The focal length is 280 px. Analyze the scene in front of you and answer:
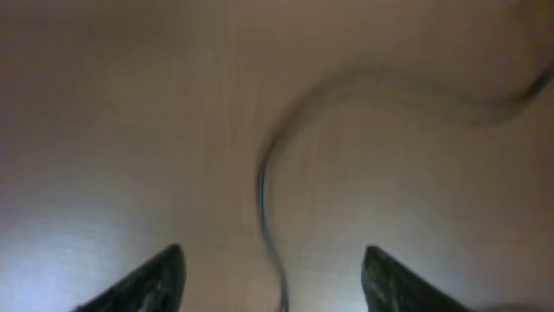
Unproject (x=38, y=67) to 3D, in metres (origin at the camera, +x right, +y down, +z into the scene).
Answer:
(-0.266, -0.099, 0.314)

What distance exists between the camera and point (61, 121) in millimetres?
314

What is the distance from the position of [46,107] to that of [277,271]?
0.317 m

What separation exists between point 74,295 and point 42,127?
0.196 metres

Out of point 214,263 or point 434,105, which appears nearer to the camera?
point 434,105

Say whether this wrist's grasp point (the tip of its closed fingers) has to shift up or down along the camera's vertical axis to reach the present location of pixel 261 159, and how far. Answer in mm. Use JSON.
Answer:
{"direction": "up", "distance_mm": 30}

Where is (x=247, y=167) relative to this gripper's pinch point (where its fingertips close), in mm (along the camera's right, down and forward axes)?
(-29, -21, 205)

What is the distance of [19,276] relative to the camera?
325 millimetres

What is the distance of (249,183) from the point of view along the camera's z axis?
0.983 feet

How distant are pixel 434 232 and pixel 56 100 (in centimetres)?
43.5

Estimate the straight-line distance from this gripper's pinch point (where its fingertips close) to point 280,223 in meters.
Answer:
0.207

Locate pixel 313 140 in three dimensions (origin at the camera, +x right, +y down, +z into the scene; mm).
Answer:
(41, -15, 293)

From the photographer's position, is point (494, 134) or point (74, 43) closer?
point (494, 134)

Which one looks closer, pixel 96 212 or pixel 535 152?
pixel 535 152

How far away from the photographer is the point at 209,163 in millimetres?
302

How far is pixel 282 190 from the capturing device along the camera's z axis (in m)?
0.297

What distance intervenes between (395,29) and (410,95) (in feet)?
0.227

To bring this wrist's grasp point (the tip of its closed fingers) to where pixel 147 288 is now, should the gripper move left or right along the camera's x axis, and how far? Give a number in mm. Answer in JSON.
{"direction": "left", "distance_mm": 31}

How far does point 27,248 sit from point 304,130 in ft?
1.136

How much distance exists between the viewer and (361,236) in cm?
29.2

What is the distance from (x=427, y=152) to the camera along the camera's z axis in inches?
11.19

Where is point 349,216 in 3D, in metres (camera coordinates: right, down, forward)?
(0.078, 0.064, 0.293)

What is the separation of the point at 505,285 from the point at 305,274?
20.3cm

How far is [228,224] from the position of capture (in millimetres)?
303

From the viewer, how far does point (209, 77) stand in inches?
11.76
